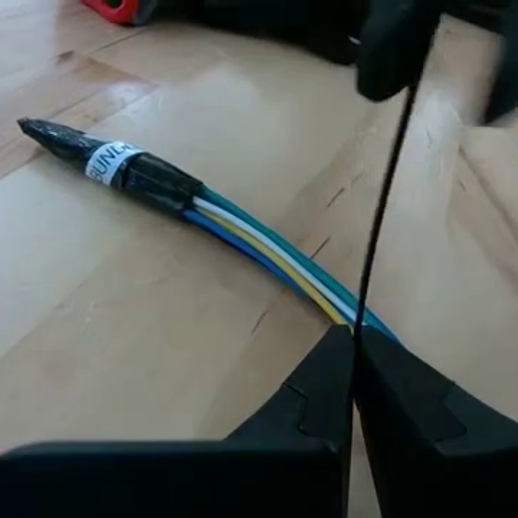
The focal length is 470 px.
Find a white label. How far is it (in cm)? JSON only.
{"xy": [104, 163], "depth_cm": 14.4}
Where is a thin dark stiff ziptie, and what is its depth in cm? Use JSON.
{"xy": [357, 340], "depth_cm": 9.7}
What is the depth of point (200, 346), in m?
0.120
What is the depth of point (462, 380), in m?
0.134
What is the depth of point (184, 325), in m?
0.123
